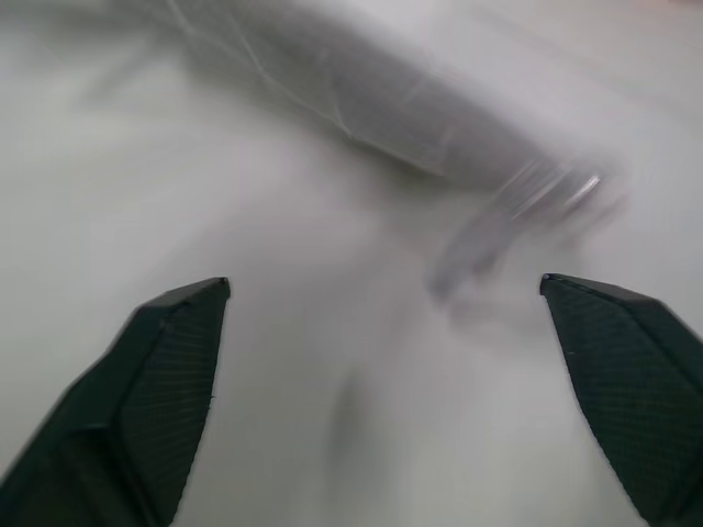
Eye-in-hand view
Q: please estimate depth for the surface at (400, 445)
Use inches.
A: Roughly 5.2 in from the viewpoint.
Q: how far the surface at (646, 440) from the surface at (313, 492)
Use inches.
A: I get 3.4 in.
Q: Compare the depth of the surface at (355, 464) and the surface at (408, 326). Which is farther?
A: The surface at (408, 326) is deeper.
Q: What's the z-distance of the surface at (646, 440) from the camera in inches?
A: Close to 2.6 in.
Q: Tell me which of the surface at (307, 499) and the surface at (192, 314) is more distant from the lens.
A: The surface at (307, 499), I'd say.
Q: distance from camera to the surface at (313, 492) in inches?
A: 4.8 in, roughly.
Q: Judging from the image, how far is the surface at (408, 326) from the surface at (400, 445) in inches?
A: 1.7 in
